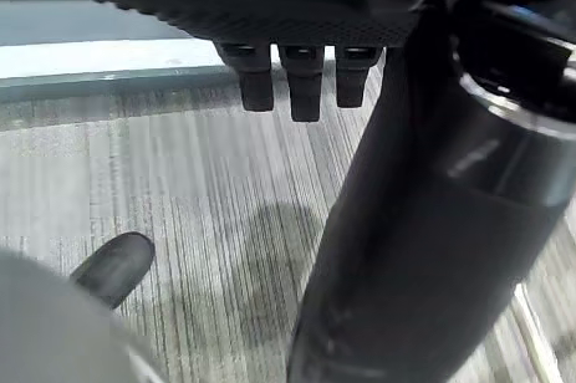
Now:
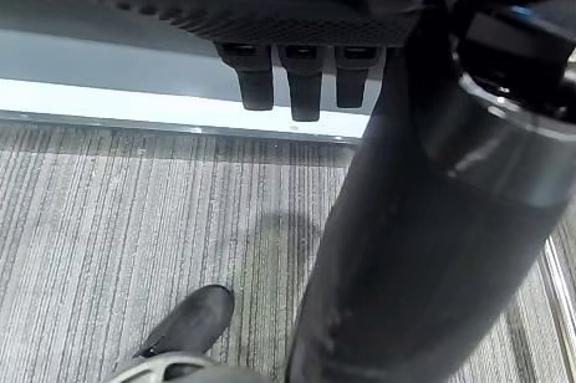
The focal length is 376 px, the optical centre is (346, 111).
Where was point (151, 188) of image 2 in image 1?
[38, 159]
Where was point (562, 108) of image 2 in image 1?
on the gripper
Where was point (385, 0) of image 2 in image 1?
on the gripper
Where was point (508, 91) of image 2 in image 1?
on the gripper
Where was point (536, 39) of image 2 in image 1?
on the gripper
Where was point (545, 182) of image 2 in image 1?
on the gripper
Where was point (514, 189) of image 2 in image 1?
on the gripper
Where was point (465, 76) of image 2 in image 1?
on the gripper
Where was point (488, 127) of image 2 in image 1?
on the gripper
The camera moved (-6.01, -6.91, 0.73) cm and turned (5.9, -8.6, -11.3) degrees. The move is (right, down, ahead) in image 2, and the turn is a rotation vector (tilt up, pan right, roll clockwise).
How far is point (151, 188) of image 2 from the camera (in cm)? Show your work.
Same point in image 1: (38, 159)
Lens distortion: small
Without the rotation = (38, 159) rotated by (-5.9, 8.6, 11.3) degrees = (113, 141)
Parallax in y = 141 - 188 = -47 px
Pixels from centre = 141 - 111 = 30 px
Depth = (focal length · move down - pixels from centre · move ahead) / parallax = (376 · (-6.91) - 30 · 0.73) / (-47) = (-2598.16 - 21.9) / (-47) = -2620.06 / (-47) = 55.7 cm
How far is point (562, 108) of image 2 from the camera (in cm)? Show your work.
Same point in image 1: it moves with the camera, so can't triangulate
Estimated depth ≈ 5.5 cm
